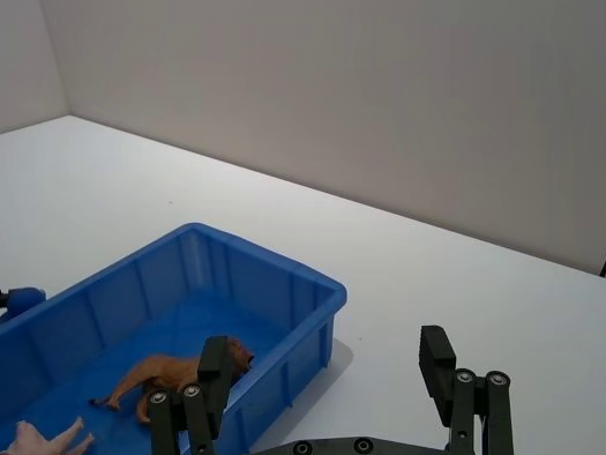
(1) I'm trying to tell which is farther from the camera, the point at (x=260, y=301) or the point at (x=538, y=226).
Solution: the point at (x=538, y=226)
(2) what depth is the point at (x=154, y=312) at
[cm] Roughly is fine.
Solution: about 42cm
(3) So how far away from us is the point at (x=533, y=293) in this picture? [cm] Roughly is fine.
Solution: about 45cm
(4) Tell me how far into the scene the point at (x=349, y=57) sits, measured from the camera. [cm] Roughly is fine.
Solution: about 53cm
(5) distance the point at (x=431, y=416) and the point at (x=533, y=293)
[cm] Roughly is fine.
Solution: about 19cm
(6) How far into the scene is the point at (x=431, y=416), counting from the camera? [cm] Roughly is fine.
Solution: about 33cm
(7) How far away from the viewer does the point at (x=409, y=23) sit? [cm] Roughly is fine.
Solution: about 48cm
